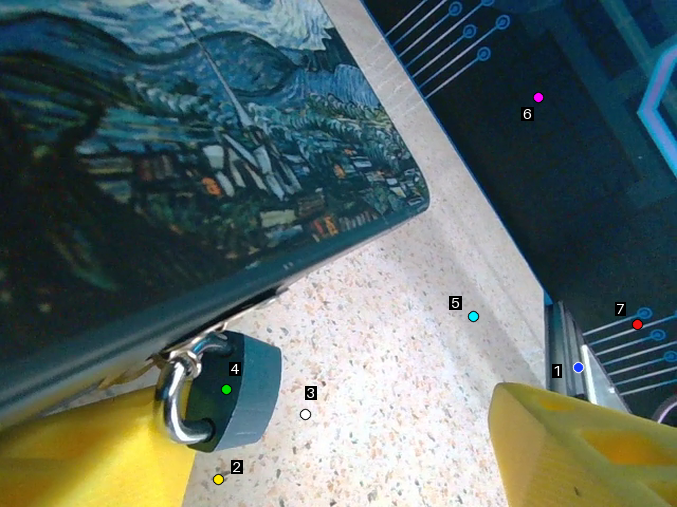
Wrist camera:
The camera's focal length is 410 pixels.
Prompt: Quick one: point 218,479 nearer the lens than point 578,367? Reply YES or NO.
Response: YES

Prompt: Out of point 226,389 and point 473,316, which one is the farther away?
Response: point 473,316

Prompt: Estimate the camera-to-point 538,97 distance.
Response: 554 mm

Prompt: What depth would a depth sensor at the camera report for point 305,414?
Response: 146 mm

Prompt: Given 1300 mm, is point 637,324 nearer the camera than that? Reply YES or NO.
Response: YES

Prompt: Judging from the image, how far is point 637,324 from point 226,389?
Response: 673 mm

